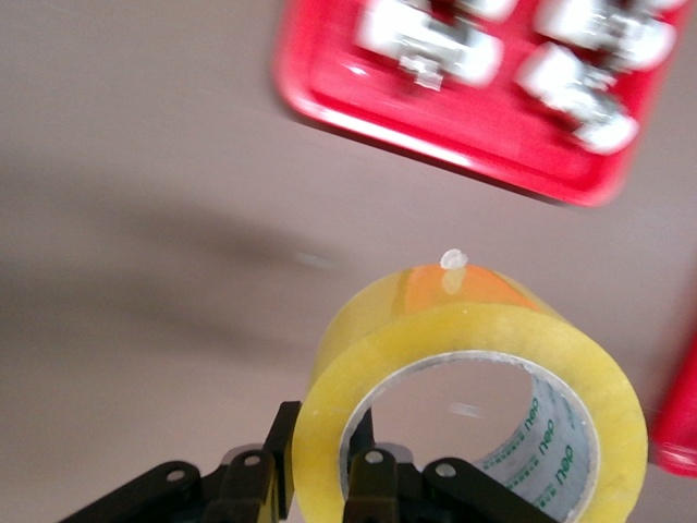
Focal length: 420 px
**Question:** Find the distance between the spot at pixel 639,371 and the camera.
**Answer:** 20.1 in.

**Question:** what depth is the spot at pixel 366,76 at
**Answer:** 14.2 in.

**Question:** In terms of depth, which comes first from the camera: the spot at pixel 633,178 or the spot at pixel 228,144?
**Answer:** The spot at pixel 228,144.

**Question:** How far apart are the spot at pixel 366,76 and the spot at pixel 633,178 in real space, point to point?
**Answer:** 12.0 in.

**Question:** Which sits closer to the camera, the spot at pixel 525,101 or the spot at pixel 475,422, in this frame?
**Answer:** The spot at pixel 525,101.

**Question:** Does the spot at pixel 87,345 lie beyond 30 in of the camera?
**Answer:** No.

**Question:** What's the distance between the spot at pixel 475,422 and the spot at pixel 228,144?
**Answer:** 15.4 in.

